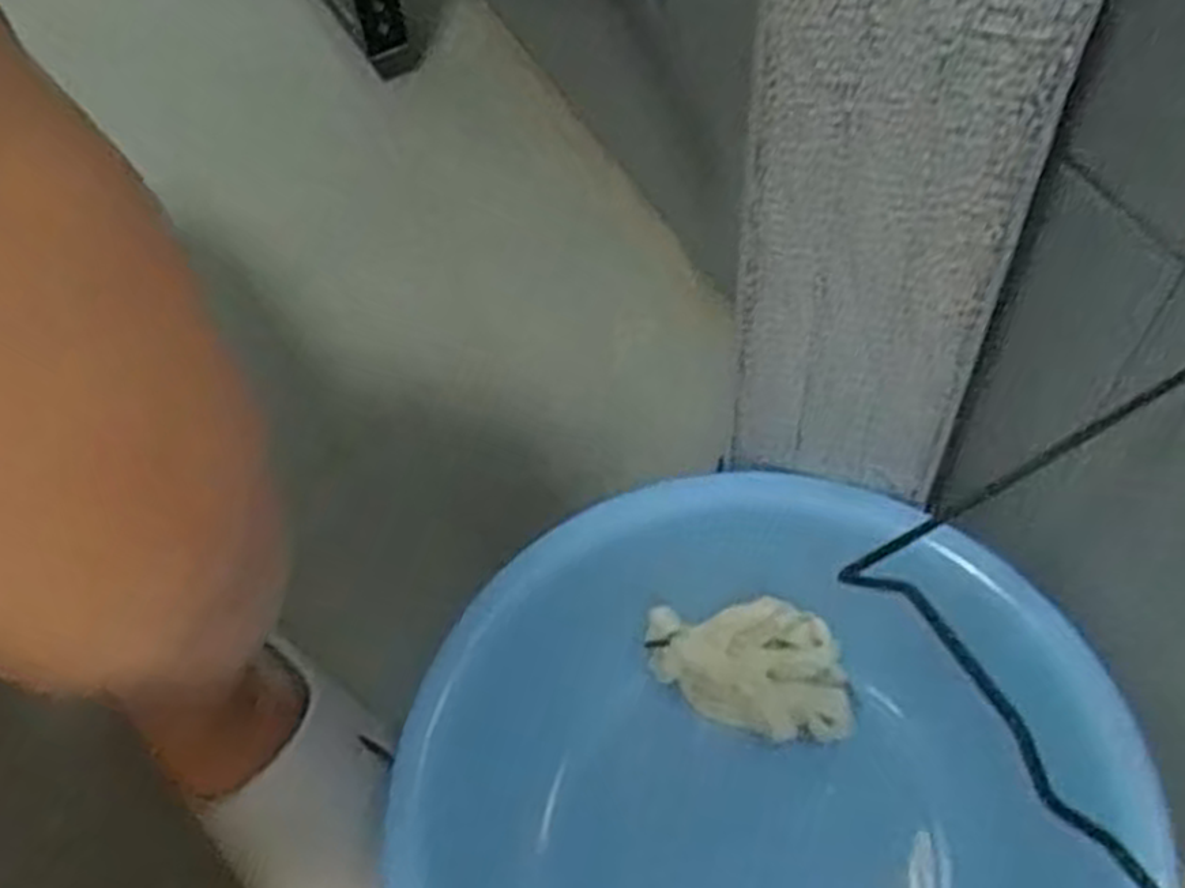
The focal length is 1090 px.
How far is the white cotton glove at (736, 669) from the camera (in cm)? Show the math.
Edge pixels: (651, 670), (844, 670)
Real span ≈ 10.5 cm
Span in the image = 844 − 651 = 193 px
Distance = focal length × real span / span in the image = 1090 × 10.5 / 193 = 59.3 cm
